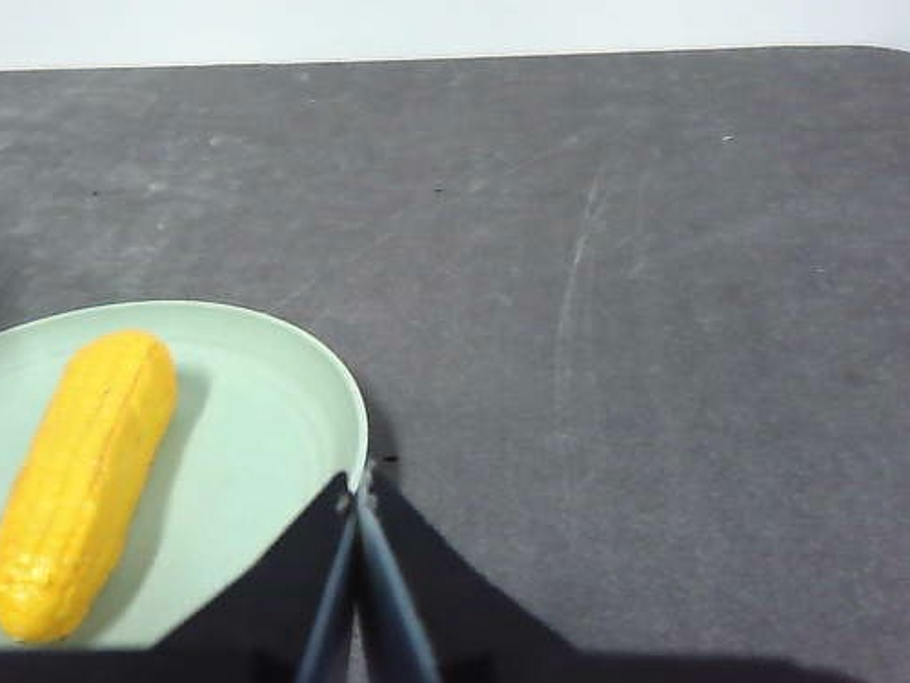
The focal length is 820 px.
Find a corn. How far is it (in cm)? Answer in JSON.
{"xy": [59, 540], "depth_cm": 24.2}
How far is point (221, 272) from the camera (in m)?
0.445
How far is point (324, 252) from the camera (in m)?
0.455
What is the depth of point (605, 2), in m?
0.708
